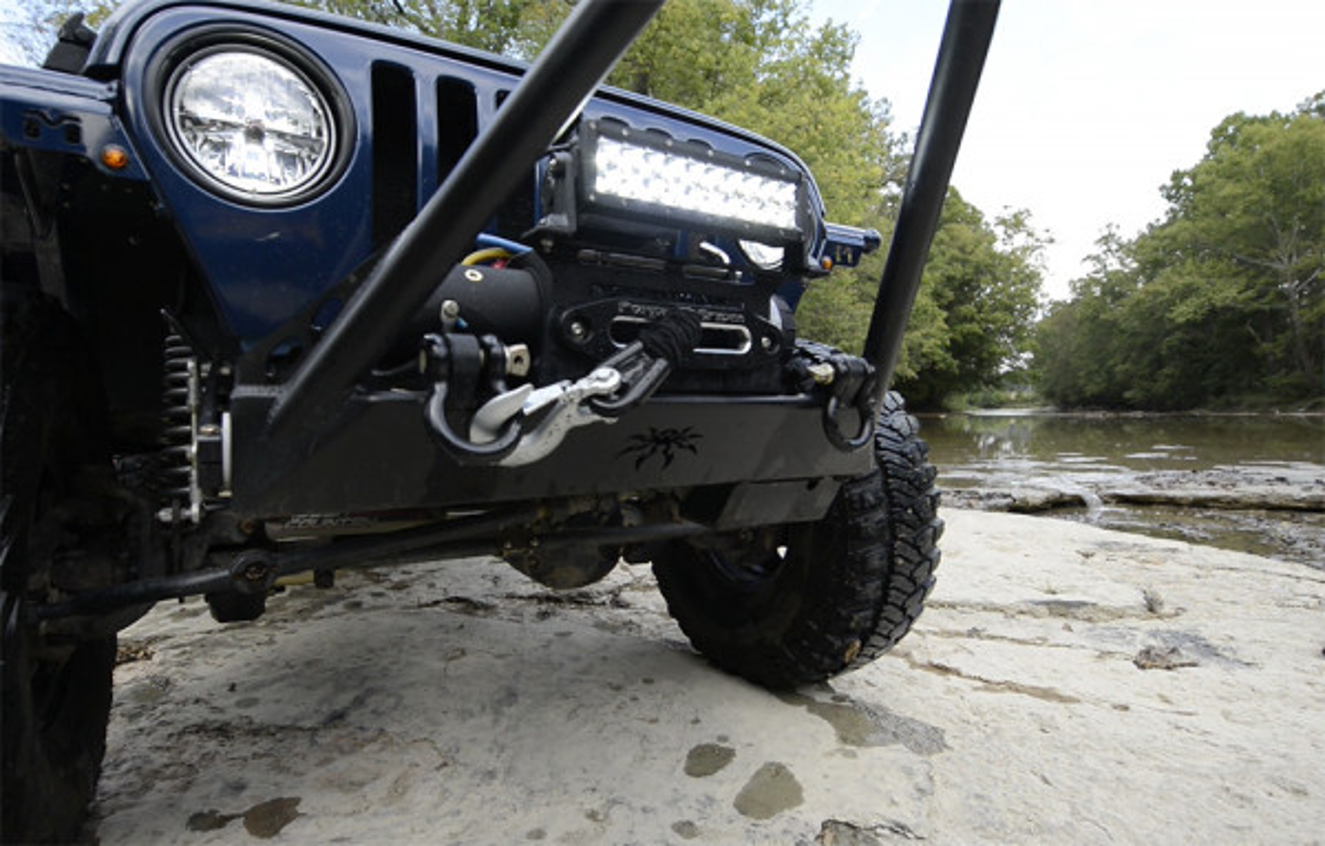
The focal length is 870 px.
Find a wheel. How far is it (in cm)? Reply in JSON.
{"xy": [815, 573], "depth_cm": 140.0}
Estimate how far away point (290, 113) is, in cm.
94.8
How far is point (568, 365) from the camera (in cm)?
94.2
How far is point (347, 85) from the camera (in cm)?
97.8
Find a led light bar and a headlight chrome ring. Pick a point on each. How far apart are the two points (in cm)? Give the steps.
Led light bar: pixel (690, 184), depth ~ 94.1 cm
Headlight chrome ring: pixel (250, 120), depth ~ 92.1 cm
Gap in the image plane ~ 47.1 cm
Depth gap = 94.1 - 92.1 = 2.0 cm
Straight-line distance = sqrt(gap in the image plane**2 + depth gap**2) = sqrt(47.1**2 + 2.0**2) = 47.1 cm
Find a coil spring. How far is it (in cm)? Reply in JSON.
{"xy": [177, 425], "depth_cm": 103.1}
